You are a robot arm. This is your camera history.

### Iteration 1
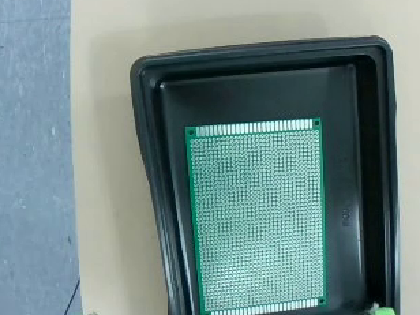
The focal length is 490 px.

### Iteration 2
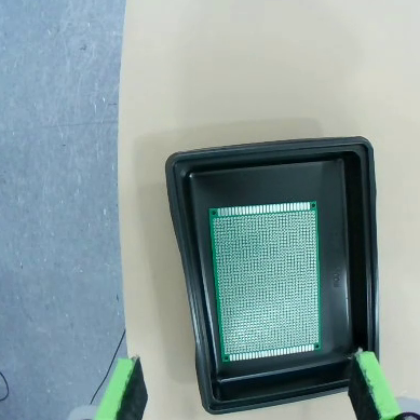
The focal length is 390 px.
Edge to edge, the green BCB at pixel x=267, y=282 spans 7.8 cm.
